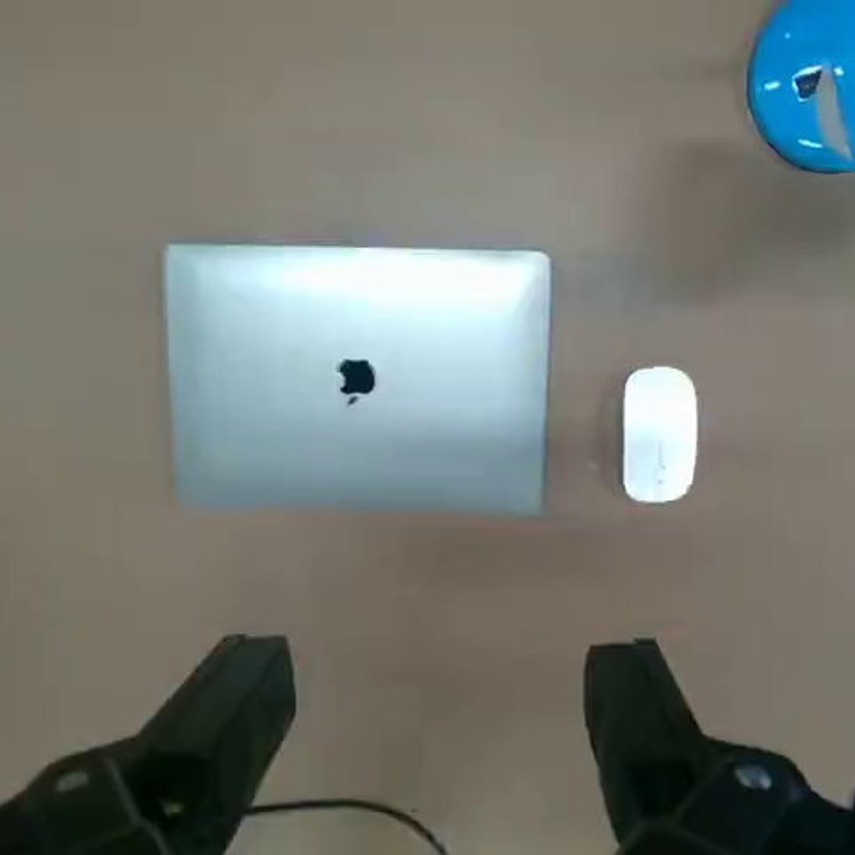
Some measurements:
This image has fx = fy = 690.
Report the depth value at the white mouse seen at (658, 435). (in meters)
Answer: The depth is 0.558 m.
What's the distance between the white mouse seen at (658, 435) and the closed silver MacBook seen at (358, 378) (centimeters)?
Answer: They're about 24.6 cm apart.
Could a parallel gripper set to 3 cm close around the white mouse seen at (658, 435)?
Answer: no
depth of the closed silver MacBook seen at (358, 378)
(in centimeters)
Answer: 55.8 cm from the camera.
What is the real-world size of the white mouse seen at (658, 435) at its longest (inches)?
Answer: Somewhere around 4.4 in.
